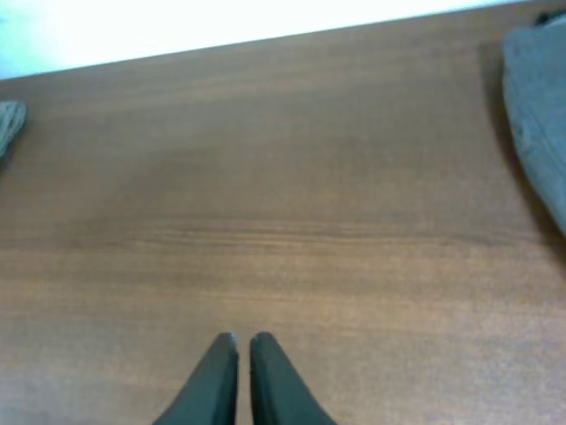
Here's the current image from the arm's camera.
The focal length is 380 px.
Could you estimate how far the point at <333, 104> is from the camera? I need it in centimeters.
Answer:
58.2
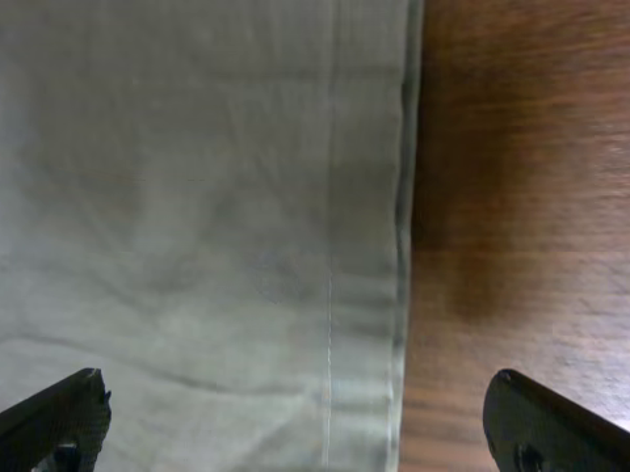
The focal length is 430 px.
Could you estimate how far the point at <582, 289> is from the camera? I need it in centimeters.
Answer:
10.9
